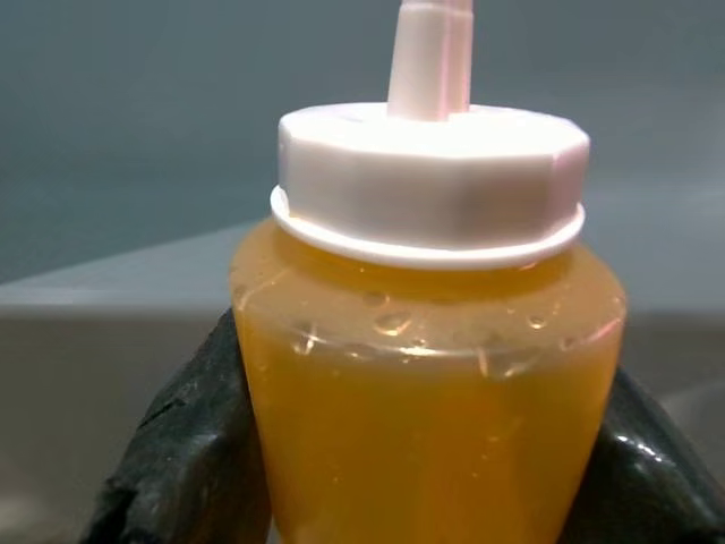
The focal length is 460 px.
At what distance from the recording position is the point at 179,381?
6.0 cm

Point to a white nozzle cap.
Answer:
(431, 170)

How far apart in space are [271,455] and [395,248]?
3.3cm

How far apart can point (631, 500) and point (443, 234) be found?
41 millimetres

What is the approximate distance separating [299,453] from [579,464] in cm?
3.6

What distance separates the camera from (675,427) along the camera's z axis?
0.199 feet

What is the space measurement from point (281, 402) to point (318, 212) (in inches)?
0.88

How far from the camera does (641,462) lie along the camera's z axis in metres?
0.06

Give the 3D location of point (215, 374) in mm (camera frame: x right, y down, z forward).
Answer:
(-20, 14, 61)

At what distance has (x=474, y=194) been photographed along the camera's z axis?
0.05 meters

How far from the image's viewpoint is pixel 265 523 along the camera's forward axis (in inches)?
2.63

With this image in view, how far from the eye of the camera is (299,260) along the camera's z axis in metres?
0.06

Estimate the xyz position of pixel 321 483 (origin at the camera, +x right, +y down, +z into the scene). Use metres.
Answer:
(-0.005, 0.027, 0.057)

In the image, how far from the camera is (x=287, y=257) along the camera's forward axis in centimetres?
5.6

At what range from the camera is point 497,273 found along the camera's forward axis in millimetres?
54
